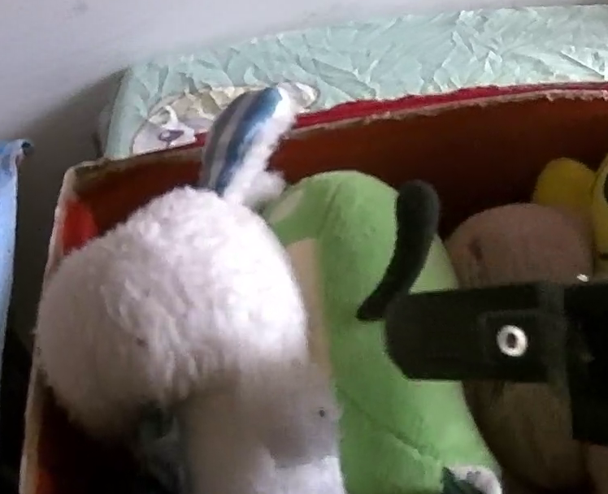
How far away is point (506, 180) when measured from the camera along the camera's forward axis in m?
0.248

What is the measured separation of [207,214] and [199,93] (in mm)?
387

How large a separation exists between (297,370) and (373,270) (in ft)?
0.141

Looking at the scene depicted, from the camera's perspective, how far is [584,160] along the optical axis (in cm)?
24.5

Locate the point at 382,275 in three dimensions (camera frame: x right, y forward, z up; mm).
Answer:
(21, 165, -8)

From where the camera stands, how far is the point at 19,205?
2.198 ft

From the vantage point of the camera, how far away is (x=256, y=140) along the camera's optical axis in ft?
0.605

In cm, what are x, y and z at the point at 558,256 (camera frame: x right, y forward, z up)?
(9.0, 20.1, -0.1)

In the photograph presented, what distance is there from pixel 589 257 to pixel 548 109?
0.210 feet

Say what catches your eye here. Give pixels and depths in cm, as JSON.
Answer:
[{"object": "red cardboard box", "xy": [454, 128], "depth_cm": 22.9}, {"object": "upright white plush rabbit", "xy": [210, 372], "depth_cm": 13.0}]

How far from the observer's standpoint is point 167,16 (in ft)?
1.855

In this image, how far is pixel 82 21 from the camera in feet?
1.800

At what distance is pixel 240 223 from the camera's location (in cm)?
15.5

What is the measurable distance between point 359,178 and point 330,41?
0.403 meters

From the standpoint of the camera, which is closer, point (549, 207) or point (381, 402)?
point (381, 402)

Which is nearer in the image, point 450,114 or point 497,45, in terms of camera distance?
point 450,114

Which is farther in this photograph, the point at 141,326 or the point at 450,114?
the point at 450,114

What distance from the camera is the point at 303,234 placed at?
0.597ft
